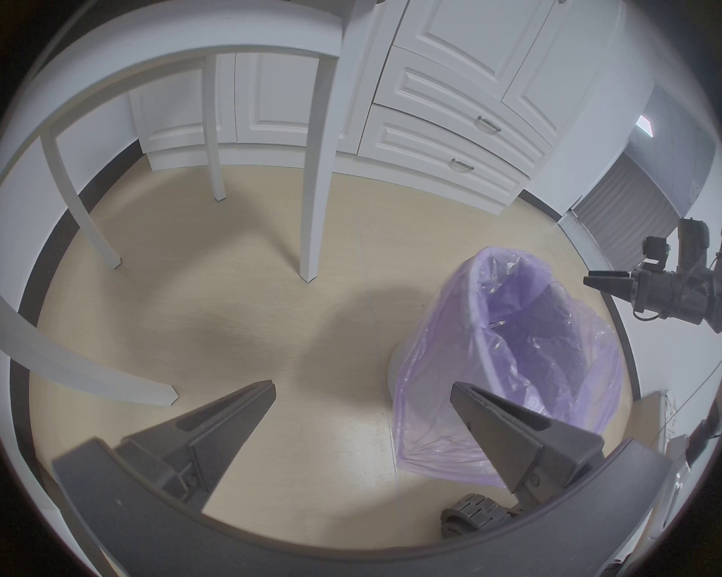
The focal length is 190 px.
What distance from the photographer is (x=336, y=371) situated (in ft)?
1.030

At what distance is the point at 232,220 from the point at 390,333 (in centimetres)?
46.2

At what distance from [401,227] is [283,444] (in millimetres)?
586

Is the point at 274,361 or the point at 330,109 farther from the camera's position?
the point at 274,361

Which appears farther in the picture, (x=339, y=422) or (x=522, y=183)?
(x=522, y=183)

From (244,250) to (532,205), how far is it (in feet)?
7.563

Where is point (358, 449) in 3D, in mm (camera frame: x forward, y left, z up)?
(250, 4, -252)

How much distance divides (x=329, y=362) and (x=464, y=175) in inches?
32.48

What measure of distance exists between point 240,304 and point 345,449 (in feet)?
1.007

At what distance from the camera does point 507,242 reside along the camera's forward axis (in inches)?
29.24

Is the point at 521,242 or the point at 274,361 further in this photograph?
the point at 521,242

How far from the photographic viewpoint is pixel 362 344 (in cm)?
35.0

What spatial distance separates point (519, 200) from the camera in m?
1.289

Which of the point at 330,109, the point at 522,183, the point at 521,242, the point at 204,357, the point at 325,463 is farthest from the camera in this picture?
the point at 521,242

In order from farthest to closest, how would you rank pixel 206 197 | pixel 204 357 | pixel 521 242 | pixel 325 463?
pixel 521 242, pixel 206 197, pixel 204 357, pixel 325 463

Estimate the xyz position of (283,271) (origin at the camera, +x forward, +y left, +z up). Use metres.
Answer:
(0.385, 0.160, 0.037)

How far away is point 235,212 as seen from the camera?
1.426 feet

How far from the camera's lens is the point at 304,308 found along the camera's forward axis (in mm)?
357

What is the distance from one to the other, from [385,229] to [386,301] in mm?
231

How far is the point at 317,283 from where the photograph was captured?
1.287 ft

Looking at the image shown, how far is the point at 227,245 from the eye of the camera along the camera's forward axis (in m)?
0.380

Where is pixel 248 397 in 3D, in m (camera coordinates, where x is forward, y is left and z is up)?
(0.070, 0.048, -0.047)

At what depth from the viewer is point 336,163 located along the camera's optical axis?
0.616m
